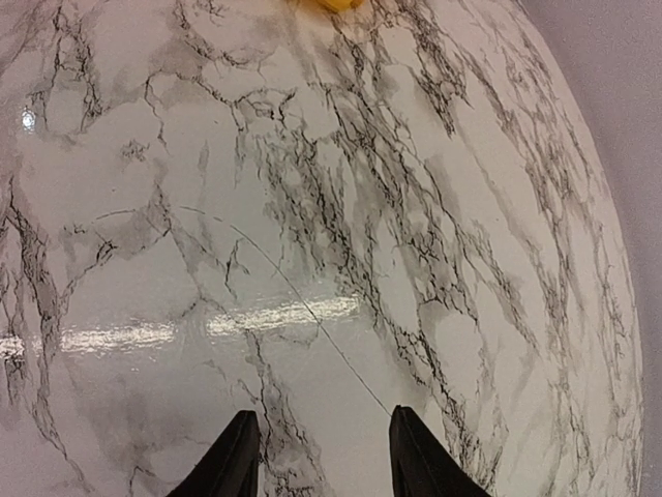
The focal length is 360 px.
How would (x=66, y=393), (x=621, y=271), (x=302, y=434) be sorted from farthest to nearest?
(x=621, y=271) > (x=302, y=434) > (x=66, y=393)

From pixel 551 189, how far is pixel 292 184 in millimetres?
280

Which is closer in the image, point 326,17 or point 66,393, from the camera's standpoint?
point 66,393

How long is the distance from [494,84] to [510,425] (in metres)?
0.331

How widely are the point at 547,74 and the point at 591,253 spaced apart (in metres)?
0.263

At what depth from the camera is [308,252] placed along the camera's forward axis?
0.675 ft

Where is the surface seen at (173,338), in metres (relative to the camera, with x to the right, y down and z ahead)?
(-0.077, 0.047, 0.168)

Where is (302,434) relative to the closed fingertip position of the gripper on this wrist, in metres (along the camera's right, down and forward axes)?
(-0.012, 0.052, 0.085)

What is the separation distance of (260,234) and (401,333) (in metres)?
0.106

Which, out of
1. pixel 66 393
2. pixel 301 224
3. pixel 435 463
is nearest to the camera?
pixel 435 463

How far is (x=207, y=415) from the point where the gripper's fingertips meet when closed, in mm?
100

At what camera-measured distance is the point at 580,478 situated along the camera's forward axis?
252 mm

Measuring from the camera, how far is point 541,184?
0.312m

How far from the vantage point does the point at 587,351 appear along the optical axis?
28.7 cm

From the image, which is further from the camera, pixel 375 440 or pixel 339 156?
pixel 339 156

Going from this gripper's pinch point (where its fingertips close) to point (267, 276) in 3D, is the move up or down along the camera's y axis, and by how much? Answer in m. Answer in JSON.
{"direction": "up", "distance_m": 0.035}

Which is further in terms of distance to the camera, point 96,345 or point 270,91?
point 270,91

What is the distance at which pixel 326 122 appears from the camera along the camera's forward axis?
233mm

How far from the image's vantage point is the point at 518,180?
0.297 m

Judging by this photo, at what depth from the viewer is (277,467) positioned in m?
0.169

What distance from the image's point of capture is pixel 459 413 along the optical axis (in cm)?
21.6

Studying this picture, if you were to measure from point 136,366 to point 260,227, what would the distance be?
102mm

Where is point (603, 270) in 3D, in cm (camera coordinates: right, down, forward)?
(33.3, 3.0, 33.1)

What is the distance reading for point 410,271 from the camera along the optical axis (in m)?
0.227

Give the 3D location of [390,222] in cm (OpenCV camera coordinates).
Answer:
(4.5, -1.5, 23.1)

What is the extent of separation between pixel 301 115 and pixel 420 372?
18.5cm

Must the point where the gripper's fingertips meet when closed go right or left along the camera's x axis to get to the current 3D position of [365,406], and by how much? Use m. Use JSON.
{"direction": "right", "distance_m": 0.024}
